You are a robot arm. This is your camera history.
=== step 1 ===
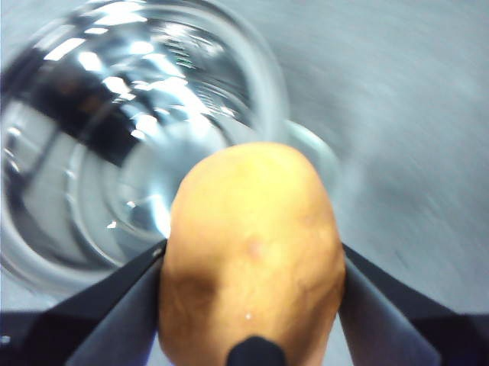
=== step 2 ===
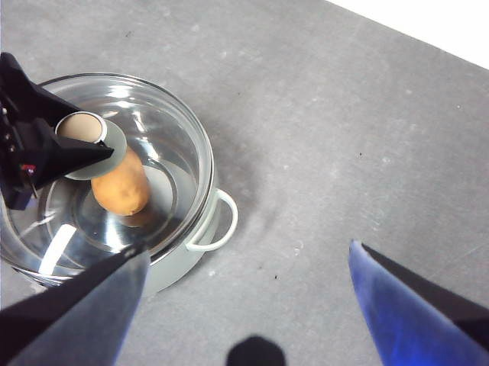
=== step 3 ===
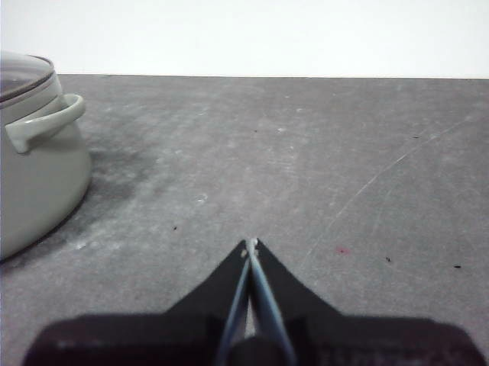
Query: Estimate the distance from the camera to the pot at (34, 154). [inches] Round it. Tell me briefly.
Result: I'd say 11 inches.
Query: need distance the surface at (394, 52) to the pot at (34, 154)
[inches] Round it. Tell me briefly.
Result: 26 inches or so.
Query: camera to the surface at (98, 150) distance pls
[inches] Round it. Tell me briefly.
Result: It's 19 inches away.
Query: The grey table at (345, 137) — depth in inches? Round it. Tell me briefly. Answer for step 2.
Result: 22 inches or so.
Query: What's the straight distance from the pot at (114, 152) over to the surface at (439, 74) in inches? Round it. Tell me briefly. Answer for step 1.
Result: Just about 13 inches.
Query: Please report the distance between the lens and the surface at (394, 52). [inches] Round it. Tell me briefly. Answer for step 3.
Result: Somewhere near 27 inches.
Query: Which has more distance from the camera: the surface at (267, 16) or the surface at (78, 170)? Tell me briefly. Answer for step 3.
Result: The surface at (267, 16) is farther.
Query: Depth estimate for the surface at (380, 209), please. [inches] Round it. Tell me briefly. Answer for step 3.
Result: It's 14 inches away.
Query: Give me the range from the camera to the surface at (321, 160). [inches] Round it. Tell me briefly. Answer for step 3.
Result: Close to 17 inches.
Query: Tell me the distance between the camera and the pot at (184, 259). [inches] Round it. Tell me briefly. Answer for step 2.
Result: The pot at (184, 259) sits about 15 inches away.
